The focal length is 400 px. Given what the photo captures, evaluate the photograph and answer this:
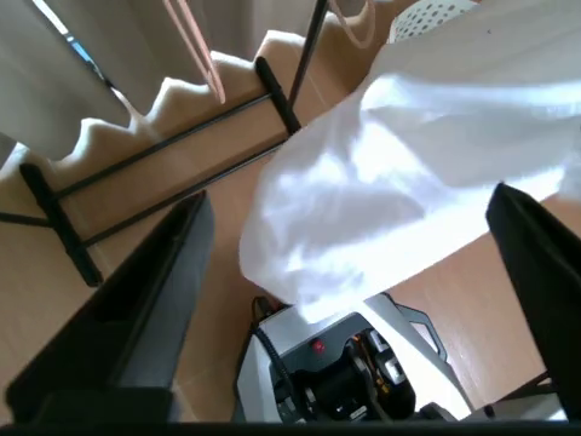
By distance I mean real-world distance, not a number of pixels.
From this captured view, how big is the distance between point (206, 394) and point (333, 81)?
3.594ft

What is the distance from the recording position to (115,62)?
36.47 inches

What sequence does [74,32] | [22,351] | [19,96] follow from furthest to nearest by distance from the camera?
[22,351] → [19,96] → [74,32]

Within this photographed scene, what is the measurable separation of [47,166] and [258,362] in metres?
0.852

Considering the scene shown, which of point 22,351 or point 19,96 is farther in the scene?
point 22,351

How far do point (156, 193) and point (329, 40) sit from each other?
777 mm

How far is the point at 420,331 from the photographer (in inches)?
42.67

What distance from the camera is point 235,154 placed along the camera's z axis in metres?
1.294

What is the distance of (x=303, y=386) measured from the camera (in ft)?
3.441

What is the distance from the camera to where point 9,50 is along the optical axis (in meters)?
0.811

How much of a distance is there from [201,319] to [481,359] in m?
0.965

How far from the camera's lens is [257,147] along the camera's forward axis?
1.303 metres

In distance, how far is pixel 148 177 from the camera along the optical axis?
1.260 meters

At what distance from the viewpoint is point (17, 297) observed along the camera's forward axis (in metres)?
1.197

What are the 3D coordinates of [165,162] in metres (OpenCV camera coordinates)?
(-0.389, -0.173, 1.269)

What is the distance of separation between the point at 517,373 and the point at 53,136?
1.653 metres

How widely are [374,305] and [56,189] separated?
0.990 m

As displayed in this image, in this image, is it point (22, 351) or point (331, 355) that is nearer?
point (331, 355)

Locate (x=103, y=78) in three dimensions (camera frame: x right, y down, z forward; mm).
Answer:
(-437, -329, 961)

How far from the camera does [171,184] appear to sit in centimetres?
126.5

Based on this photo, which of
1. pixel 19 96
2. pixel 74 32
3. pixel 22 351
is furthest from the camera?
pixel 22 351

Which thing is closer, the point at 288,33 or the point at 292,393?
the point at 292,393

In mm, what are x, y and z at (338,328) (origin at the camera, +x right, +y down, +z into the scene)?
(128, 295, 1043)
